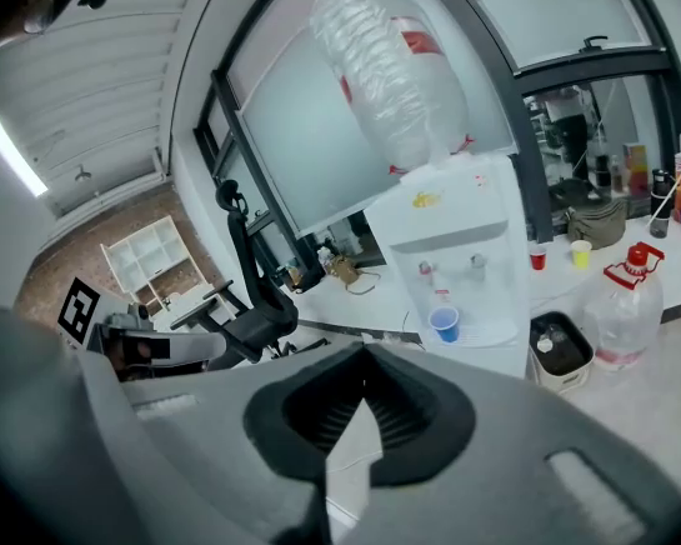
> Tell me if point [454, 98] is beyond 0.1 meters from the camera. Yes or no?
yes
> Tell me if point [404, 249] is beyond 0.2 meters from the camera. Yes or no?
yes
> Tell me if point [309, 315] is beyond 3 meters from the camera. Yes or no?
no
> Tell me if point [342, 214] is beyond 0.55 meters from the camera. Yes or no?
yes
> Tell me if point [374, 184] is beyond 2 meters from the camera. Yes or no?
no
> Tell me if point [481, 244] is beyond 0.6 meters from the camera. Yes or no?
no
